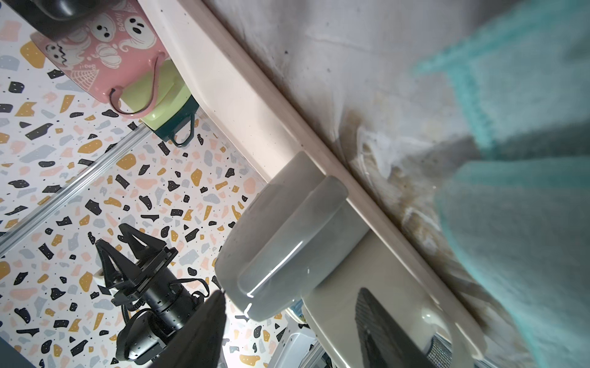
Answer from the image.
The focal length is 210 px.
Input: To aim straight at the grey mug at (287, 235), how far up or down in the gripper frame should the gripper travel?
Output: Target offset 14 millimeters up.
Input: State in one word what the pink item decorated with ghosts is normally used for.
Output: Drinking
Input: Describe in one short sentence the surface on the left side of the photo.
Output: It is a white terrazzo-patterned surface with black, grey, tan and pink flecks.
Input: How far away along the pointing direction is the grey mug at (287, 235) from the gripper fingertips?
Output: It's 25 millimeters.
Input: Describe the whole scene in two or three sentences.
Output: A glossy grey mug sits at the edge of a pale, off-white bin, with two dark gripper fingers near it at the bottom of the photo. To the left, a pink mug with ghosts and a green mug are on a speckled surface, along with a metal bar and a black mechanical device. Teal and whitish sheet-like material fills much of the right side.
